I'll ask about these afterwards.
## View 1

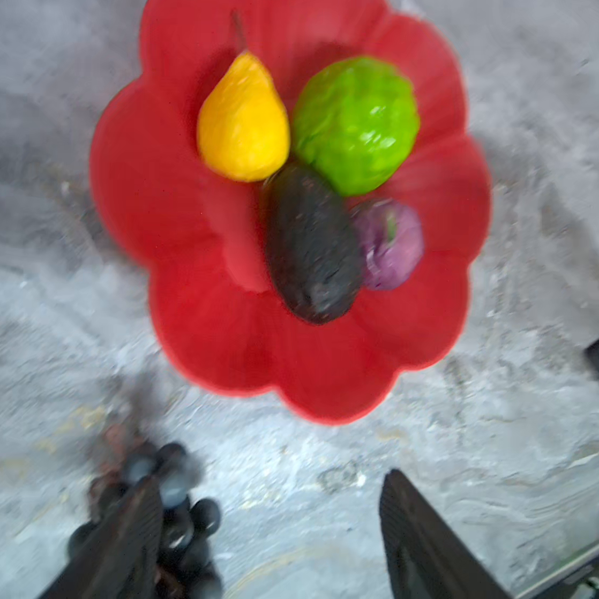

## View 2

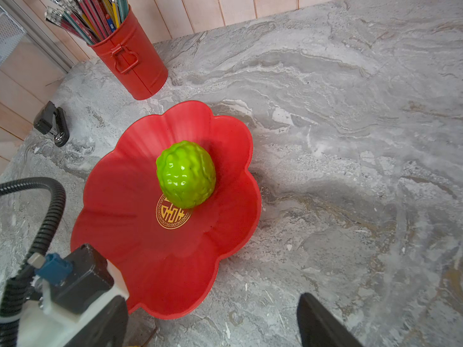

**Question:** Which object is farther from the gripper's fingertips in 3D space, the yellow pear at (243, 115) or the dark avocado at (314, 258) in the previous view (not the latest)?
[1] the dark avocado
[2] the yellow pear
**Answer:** 2

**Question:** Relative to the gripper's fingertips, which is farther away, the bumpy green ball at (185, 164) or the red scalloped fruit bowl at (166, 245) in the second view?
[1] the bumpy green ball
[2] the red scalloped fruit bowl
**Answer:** 2

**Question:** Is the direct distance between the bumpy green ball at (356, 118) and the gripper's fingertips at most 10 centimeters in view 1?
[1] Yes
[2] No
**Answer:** 2

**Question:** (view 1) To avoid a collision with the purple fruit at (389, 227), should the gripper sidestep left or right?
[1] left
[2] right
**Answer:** 1

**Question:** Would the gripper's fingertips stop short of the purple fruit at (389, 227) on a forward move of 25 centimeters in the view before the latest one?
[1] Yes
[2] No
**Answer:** 2

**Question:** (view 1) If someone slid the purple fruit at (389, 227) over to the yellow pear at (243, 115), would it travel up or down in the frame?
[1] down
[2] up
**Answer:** 2

